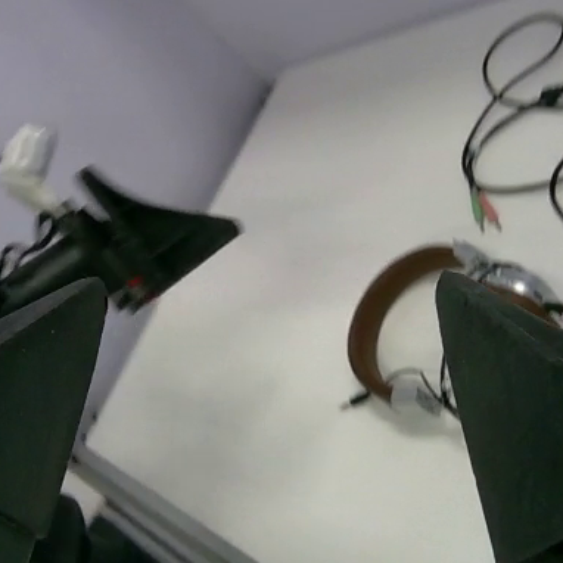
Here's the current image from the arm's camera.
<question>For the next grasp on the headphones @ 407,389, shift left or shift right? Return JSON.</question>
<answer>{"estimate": "right"}</answer>
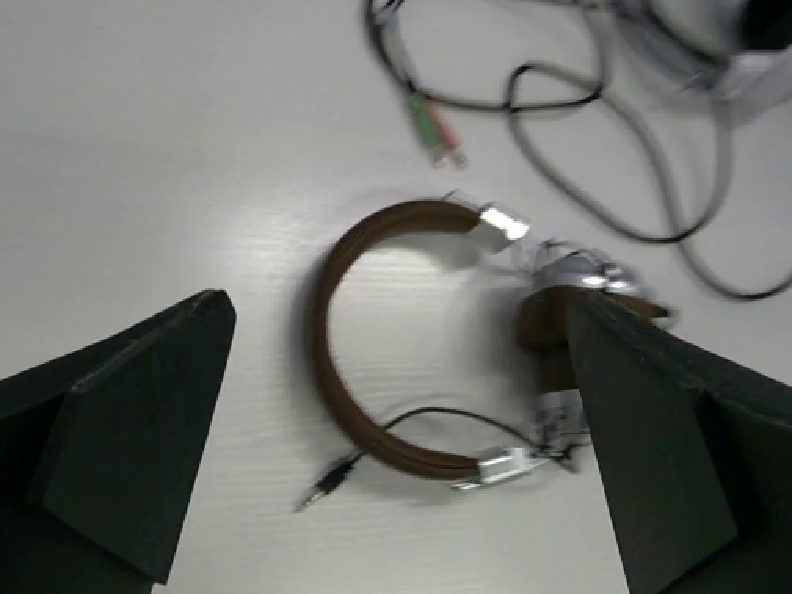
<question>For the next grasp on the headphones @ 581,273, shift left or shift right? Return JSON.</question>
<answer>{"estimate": "right"}</answer>
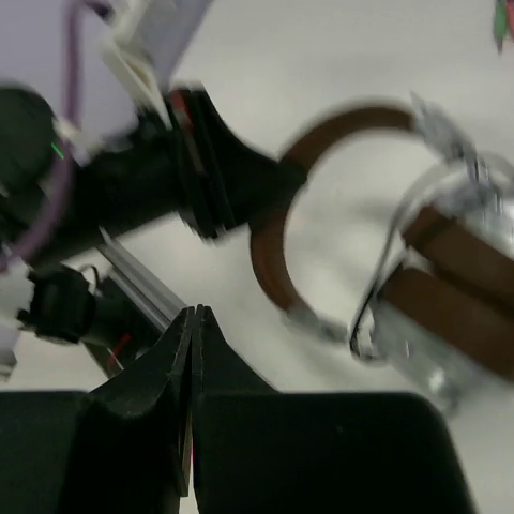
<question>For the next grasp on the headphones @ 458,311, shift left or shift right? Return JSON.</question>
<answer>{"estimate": "right"}</answer>
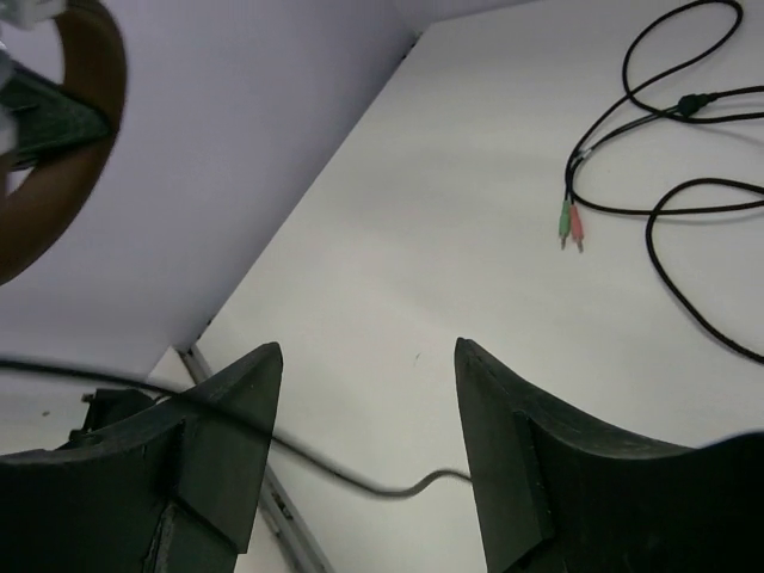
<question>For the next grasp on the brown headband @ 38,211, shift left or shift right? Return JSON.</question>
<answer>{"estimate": "left"}</answer>
